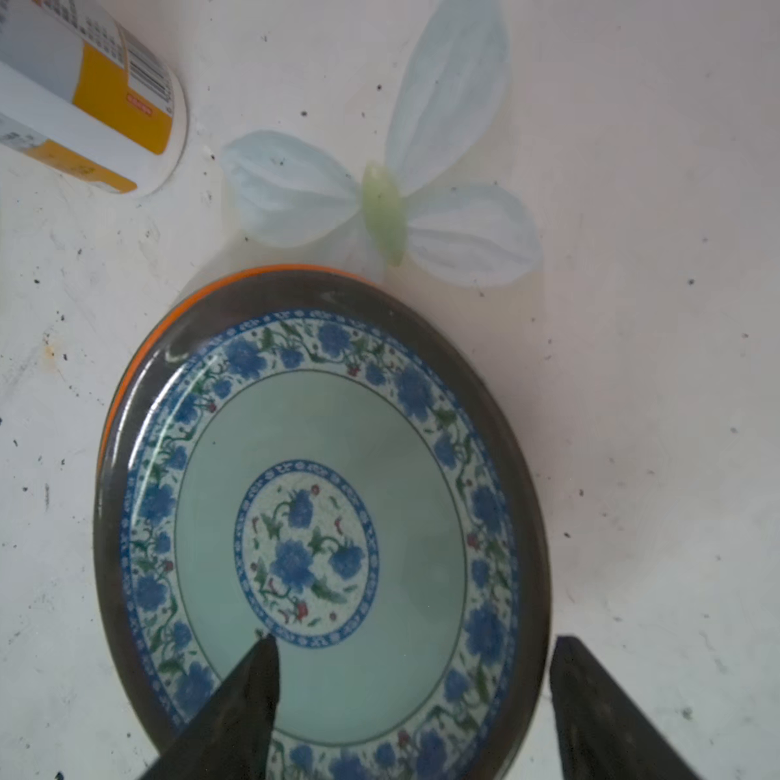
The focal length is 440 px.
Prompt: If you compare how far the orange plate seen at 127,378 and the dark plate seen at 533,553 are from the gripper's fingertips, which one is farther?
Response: the orange plate

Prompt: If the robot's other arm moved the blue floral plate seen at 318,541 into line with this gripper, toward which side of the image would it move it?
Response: right

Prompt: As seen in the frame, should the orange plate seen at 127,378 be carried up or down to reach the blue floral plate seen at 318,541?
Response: down

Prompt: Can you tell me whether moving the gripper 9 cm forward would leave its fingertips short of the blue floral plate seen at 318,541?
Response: nope

